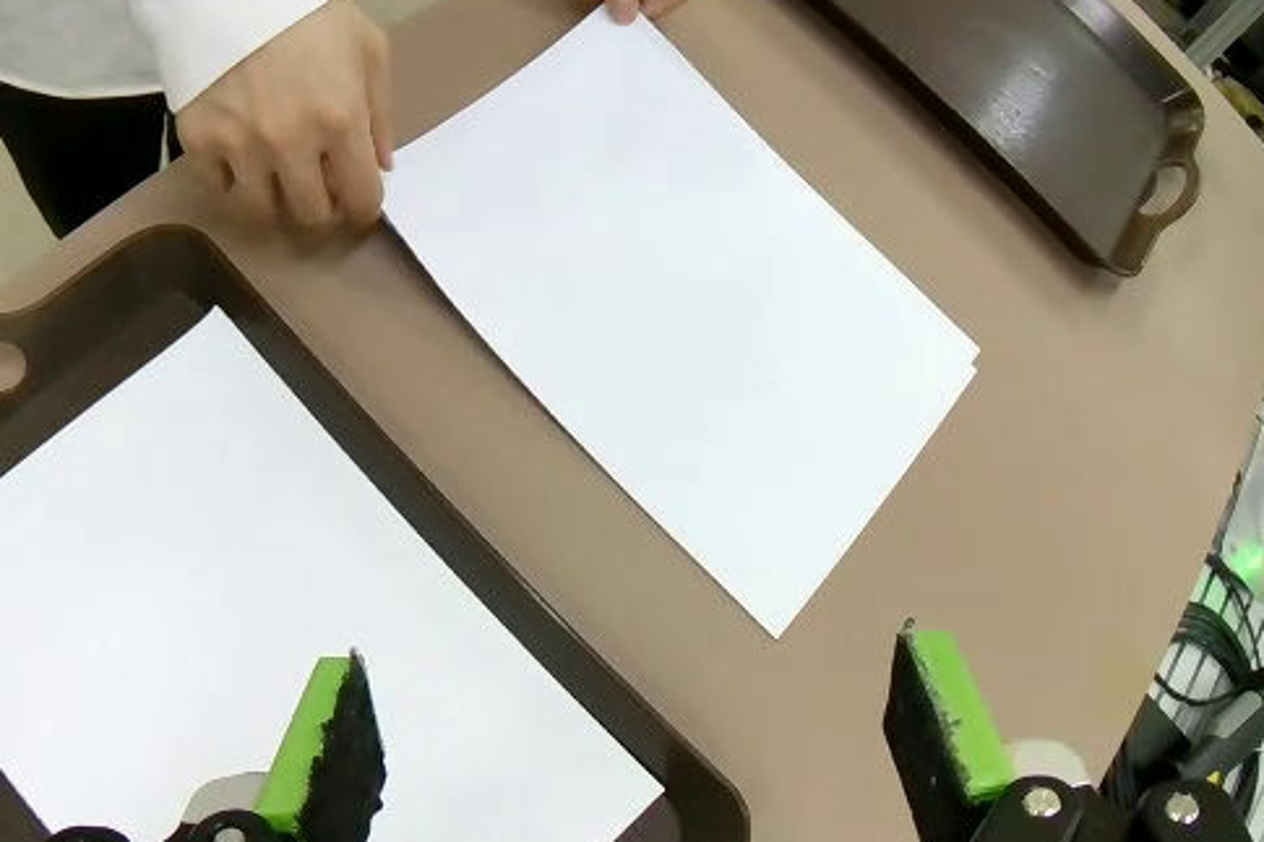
Before I go further, how long is the paper at (744,361) in millimeters? Answer: Around 307 millimetres.
